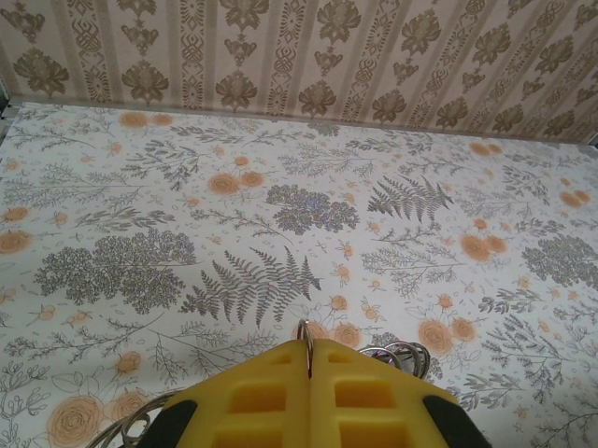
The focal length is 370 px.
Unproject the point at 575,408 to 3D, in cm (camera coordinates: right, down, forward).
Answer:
(29.9, 20.2, 39.5)

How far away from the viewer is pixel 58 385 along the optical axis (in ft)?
1.01

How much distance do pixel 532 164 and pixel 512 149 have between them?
4.8 centimetres

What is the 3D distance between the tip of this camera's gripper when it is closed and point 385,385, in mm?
28

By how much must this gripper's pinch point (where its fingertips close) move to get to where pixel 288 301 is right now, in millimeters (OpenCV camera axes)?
(-17, 52, 311)

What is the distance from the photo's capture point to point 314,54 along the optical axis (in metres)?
0.58

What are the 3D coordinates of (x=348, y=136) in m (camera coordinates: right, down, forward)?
(0.079, -0.152, 0.631)

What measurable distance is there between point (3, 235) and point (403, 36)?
1.999 feet

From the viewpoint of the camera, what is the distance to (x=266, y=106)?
25.26 inches

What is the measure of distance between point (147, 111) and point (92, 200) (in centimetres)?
19.2

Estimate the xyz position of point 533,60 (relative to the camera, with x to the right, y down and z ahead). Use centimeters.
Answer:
(42.4, -30.2, 66.0)

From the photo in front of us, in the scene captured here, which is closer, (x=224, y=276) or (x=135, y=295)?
(x=135, y=295)

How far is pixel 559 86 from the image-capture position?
718 millimetres

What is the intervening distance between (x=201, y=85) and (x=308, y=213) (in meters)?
0.29

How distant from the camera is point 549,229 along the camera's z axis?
23.15 inches

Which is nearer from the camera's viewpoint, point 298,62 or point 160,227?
point 160,227

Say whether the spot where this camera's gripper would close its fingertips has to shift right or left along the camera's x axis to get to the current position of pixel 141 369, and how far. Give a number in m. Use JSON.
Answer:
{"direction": "left", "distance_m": 0.148}

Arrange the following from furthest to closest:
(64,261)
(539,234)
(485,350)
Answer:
1. (539,234)
2. (485,350)
3. (64,261)

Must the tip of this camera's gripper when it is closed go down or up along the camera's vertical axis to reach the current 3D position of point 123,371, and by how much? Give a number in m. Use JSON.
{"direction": "down", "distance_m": 0.098}

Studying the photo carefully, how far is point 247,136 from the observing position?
22.51 inches

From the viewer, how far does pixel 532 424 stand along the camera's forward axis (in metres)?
0.37

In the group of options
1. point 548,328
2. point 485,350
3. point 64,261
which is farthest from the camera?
point 548,328

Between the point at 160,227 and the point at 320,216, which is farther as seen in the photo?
the point at 320,216

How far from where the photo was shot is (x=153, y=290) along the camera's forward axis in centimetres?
37.9

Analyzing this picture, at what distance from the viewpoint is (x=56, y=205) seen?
0.42 meters

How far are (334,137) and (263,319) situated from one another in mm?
356

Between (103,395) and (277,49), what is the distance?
51.0cm
